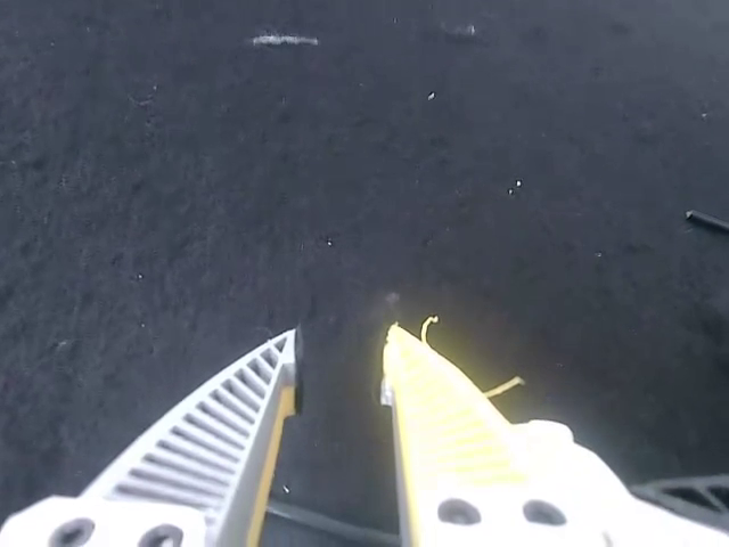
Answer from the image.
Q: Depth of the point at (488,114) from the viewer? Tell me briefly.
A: 0.252 m, roughly.
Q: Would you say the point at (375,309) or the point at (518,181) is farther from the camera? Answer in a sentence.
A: The point at (518,181) is further.
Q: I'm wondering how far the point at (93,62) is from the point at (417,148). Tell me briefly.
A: Best guess: 0.153 m.
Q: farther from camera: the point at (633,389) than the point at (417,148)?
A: nope
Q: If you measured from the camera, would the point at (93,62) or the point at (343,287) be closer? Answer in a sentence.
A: It's the point at (343,287).
